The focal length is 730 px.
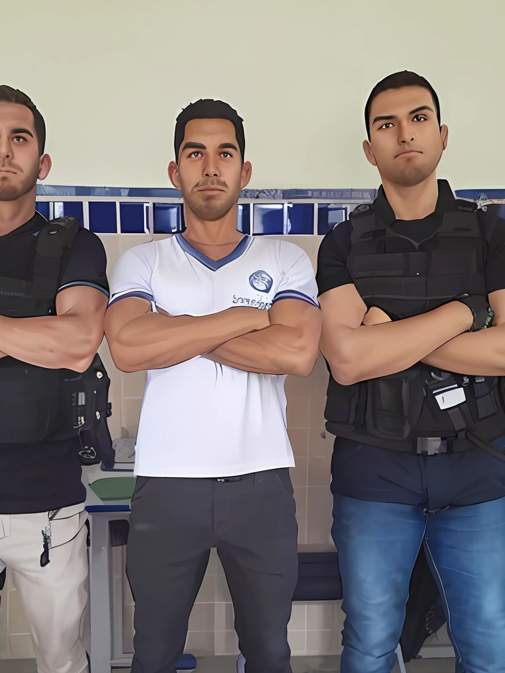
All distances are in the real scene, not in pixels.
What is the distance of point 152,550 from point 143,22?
1941 mm

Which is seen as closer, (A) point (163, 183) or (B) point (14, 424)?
(B) point (14, 424)

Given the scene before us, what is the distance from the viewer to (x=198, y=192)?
6.02ft

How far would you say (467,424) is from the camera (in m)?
1.89

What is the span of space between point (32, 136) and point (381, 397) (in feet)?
3.64

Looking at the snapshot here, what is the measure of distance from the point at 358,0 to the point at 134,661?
94.2 inches

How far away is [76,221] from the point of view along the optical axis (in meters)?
1.95

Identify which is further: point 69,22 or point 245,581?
point 69,22

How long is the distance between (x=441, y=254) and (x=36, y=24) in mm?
1727

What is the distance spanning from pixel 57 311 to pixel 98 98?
4.05ft

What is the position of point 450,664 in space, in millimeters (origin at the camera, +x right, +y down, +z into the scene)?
(818, 1350, 2886)

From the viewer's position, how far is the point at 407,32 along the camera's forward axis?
2862mm

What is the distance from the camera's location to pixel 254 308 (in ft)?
5.87

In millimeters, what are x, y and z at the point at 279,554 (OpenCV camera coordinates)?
(67, 540, 1752)

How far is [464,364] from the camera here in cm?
188

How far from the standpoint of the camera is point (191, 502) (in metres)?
1.72

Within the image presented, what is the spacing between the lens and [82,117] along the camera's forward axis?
2778 mm

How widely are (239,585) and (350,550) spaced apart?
33 cm

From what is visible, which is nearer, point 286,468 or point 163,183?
point 286,468

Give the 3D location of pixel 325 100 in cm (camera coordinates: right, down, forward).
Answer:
(26, -85, 285)

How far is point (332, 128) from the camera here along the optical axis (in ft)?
9.37
